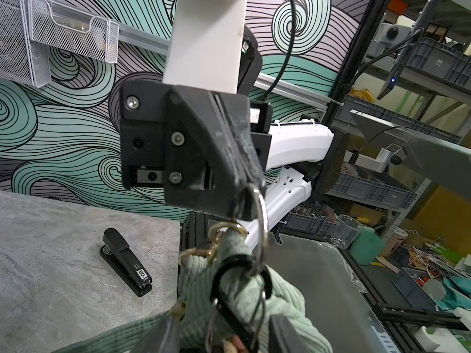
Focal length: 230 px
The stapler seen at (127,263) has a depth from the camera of 18in.
